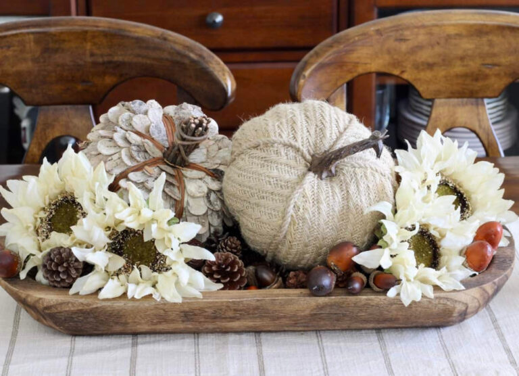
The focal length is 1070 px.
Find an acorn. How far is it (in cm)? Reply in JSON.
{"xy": [321, 280], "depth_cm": 111.8}
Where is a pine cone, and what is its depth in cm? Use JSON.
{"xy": [226, 271], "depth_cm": 116.4}
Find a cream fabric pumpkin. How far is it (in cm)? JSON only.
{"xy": [297, 191], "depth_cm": 116.0}
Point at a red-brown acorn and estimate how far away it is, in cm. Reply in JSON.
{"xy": [342, 257], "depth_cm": 113.9}
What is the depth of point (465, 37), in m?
1.676
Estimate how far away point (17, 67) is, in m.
1.655
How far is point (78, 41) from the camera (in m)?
1.637
